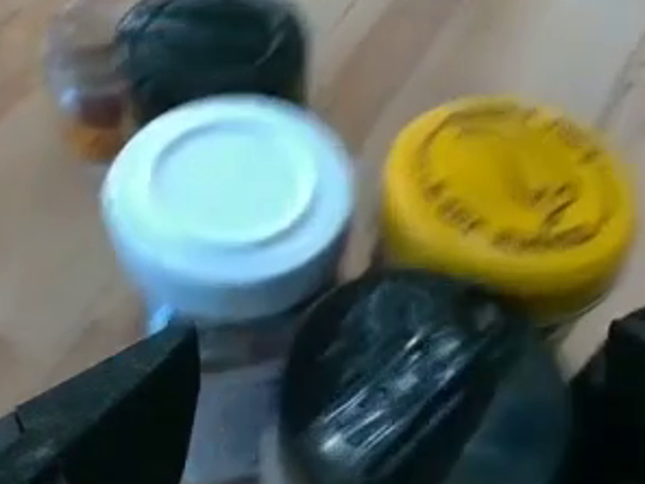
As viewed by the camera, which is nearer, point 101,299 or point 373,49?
point 101,299

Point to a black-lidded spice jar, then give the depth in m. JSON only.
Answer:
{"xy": [417, 404], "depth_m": 0.108}

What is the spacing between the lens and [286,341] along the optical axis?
13.3 centimetres

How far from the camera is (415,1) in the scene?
34.9cm

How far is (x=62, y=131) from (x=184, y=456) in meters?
0.215

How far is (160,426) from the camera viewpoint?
3.54 inches

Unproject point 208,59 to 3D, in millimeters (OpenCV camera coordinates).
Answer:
(-25, -40, 154)

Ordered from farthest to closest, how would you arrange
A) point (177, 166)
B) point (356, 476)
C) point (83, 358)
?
1. point (83, 358)
2. point (177, 166)
3. point (356, 476)

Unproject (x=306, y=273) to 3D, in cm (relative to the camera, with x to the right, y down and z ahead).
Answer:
(-0.3, 0.5, 12.4)

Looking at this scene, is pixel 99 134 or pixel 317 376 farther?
pixel 99 134

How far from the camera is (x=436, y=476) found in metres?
0.105

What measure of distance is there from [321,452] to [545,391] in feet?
0.121

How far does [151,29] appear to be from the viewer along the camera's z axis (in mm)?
159

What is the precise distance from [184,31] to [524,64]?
0.210 m

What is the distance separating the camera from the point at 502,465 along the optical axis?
0.106 metres

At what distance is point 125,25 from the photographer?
0.160m

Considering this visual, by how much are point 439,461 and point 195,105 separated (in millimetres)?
87

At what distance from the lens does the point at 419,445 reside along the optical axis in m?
0.106
